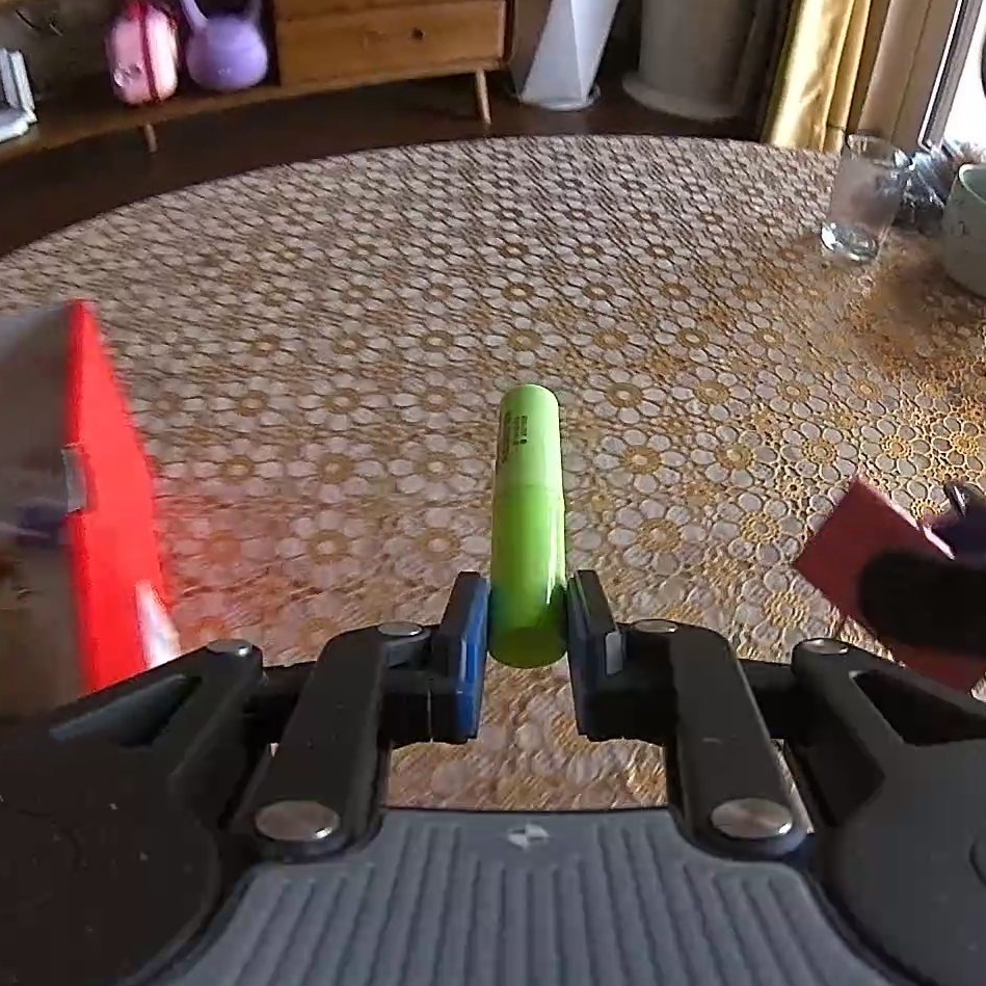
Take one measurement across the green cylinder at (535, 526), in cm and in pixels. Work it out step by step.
Real span ≈ 1.5 cm
Endpoints: (491, 526), (565, 527)
Span in the image = √((565 - 491)² + (527 - 526)²) = 74 px
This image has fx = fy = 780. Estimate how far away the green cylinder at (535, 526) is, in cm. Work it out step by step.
Depth = focal length · real span / span in the image = 780 · 1.5 / 74 = 15.8 cm
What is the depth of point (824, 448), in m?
0.388
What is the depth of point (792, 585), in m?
0.326
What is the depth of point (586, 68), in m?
1.736
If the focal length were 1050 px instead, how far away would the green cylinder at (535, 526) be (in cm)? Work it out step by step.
Depth = focal length · real span / span in the image = 1050 · 1.5 / 74 = 21.3 cm
